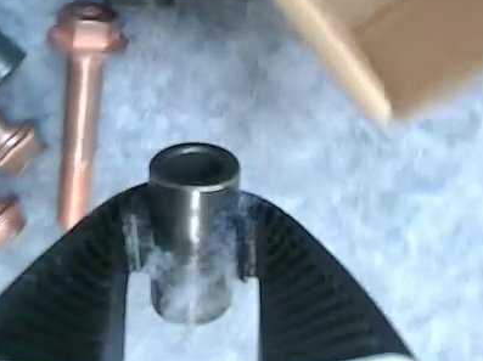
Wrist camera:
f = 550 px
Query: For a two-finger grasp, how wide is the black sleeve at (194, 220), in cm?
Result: Side to side, the width of the black sleeve at (194, 220) is about 2.7 cm.
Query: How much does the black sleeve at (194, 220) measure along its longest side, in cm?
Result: The longest side of the black sleeve at (194, 220) is approximately 3.8 cm.
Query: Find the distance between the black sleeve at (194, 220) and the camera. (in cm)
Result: Seen from the camera, the black sleeve at (194, 220) lies at a depth of 10.9 cm.
